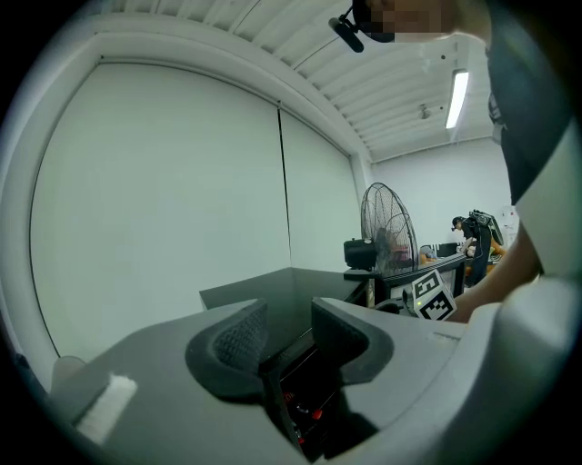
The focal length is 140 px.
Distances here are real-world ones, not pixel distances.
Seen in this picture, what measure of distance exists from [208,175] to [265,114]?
83.2 centimetres

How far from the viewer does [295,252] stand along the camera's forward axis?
112.7 cm

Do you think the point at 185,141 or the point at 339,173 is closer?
the point at 185,141

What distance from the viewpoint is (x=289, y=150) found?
117.5 cm

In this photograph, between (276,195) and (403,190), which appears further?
(403,190)

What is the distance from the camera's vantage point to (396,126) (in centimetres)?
170.1

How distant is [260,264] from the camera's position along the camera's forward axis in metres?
0.890

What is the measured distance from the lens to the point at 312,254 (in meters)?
1.289

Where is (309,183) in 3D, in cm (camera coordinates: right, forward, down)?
(18.2, 133.8, -48.2)

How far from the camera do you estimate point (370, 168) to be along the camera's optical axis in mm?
2734

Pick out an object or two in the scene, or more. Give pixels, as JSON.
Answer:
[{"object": "fridge", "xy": [313, 413]}]

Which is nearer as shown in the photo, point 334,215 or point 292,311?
point 292,311

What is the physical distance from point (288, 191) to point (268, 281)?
86.0 centimetres

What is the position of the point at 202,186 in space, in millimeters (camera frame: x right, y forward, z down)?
(-490, 657, -247)

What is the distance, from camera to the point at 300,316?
0.206 m

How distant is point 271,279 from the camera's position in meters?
0.445

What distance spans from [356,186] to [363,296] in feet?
7.965

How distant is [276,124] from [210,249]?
1.204 metres
